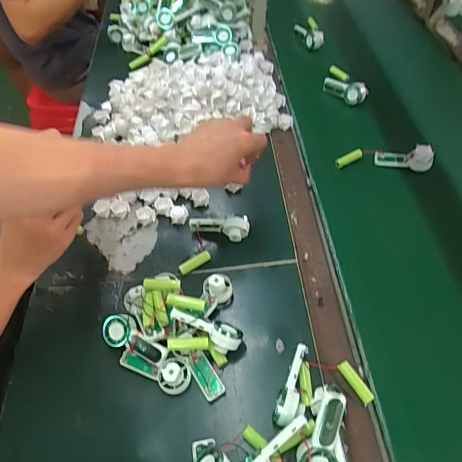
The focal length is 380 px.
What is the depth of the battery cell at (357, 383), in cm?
45.3
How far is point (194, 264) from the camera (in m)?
0.55
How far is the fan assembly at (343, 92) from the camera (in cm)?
79.6
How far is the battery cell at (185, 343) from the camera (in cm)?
46.1
